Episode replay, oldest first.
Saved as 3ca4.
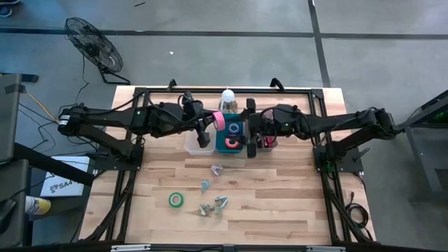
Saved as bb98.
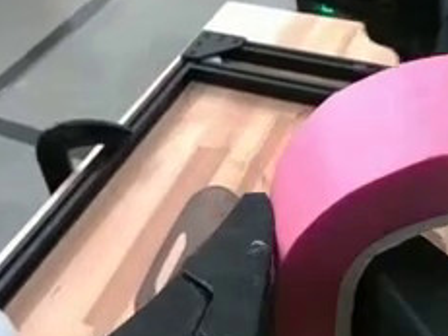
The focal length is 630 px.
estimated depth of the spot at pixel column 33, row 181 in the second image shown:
195.9 centimeters
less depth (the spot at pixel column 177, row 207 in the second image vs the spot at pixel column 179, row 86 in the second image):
the spot at pixel column 177, row 207 in the second image
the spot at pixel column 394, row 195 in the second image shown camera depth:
7.1 centimeters
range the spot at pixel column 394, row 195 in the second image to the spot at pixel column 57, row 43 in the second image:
264.5 centimeters
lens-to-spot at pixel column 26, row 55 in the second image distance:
252.4 centimeters
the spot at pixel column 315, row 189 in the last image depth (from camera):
7.8 centimeters
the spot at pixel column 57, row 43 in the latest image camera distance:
256.9 centimeters
